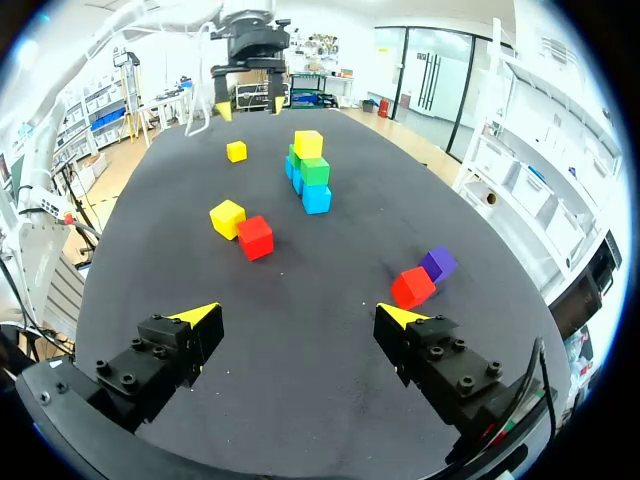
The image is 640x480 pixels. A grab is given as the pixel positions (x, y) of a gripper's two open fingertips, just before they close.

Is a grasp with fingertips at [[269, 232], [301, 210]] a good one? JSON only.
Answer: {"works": false, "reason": "finger_hits_object"}

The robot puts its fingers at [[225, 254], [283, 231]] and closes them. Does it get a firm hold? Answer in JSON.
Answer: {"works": true}

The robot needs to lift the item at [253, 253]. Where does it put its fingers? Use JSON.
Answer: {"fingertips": [[232, 251], [277, 234]]}

